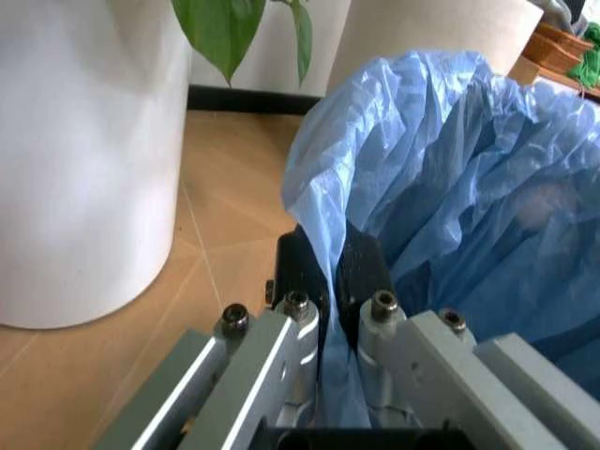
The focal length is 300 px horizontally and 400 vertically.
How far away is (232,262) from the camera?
653mm

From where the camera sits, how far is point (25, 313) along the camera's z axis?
1.401 ft

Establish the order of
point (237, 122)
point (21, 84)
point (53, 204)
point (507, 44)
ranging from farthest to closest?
point (237, 122) → point (507, 44) → point (53, 204) → point (21, 84)

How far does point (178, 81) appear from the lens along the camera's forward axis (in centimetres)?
41.3

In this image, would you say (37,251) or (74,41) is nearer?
(74,41)

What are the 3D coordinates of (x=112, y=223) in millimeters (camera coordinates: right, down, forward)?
(-252, -3, 414)

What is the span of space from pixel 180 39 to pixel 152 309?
0.339m

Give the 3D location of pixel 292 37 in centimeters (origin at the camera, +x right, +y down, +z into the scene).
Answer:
(-1.6, -45.6, 98.0)

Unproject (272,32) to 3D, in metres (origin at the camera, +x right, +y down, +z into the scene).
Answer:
(-0.079, -0.450, 0.942)

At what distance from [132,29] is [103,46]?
0.101ft

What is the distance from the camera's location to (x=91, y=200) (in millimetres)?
377

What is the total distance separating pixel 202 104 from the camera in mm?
945

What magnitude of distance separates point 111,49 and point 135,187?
0.487ft

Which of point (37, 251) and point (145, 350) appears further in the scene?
point (145, 350)

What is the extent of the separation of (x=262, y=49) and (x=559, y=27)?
1.263m

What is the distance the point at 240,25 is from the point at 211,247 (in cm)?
41.5

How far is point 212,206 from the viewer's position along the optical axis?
0.729 metres

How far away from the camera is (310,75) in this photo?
106.0 centimetres

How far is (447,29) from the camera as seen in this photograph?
0.585m

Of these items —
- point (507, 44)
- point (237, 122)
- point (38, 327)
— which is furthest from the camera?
point (237, 122)

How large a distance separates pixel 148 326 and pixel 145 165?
8.53 inches

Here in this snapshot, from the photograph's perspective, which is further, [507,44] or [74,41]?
[507,44]

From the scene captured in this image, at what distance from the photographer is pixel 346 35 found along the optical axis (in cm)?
73.1
